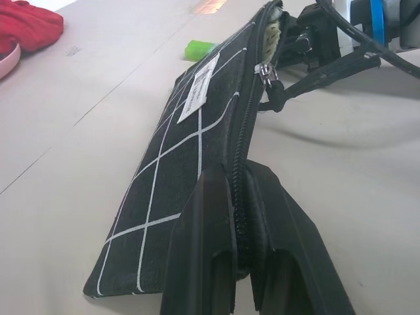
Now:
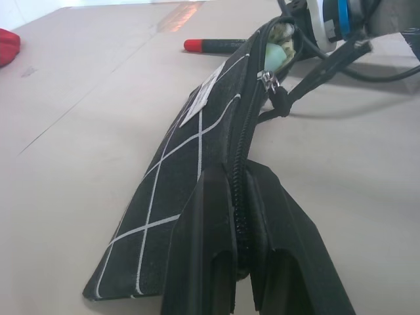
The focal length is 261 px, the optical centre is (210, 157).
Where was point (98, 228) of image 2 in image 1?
hidden
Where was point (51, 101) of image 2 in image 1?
[94, 79]
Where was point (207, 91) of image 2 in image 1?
moved
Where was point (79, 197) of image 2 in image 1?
[123, 170]
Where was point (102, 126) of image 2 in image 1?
[143, 105]
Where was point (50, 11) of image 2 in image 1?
out of view
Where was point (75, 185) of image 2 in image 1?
[120, 158]
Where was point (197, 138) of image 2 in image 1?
moved
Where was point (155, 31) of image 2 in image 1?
[193, 13]
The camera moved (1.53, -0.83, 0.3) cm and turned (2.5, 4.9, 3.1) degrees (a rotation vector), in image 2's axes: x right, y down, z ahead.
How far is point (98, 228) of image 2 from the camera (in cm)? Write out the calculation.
Same point in image 1: hidden, so can't triangulate
Depth by eye ≈ 18.4 cm
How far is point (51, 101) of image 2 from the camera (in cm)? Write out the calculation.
Same point in image 1: (94, 79)
Lens distortion: small
Corrected for the turn = (94, 79) rotated by (-2.5, -4.9, -3.1) degrees = (64, 95)
Disparity in x = 64 − 51 = 13 px
Pixels from centre = 64 − 210 = -146 px
Depth = (focal length × move right − pixels from centre × move ahead) ÷ disparity = (261 × 1.53 − (-146) × 0.3) ÷ 13 = (399.33 − (-43.8)) ÷ 13 = 443.13 ÷ 13 = 34.1 cm
